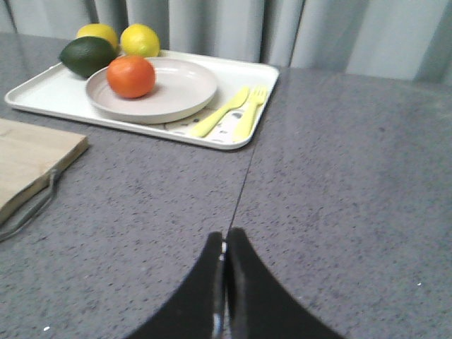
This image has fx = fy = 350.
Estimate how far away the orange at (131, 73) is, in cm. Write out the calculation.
Actual size ≈ 6.2 cm
Endpoints: (131, 55), (131, 97)
Size in pixels = 97 - 55 = 42 px
Distance from the camera = focal length · actual size / size in pixels = 350 · 6.2 / 42 = 51.7 cm
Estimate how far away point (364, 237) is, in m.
0.341
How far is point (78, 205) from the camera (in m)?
0.363
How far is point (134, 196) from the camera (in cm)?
37.5
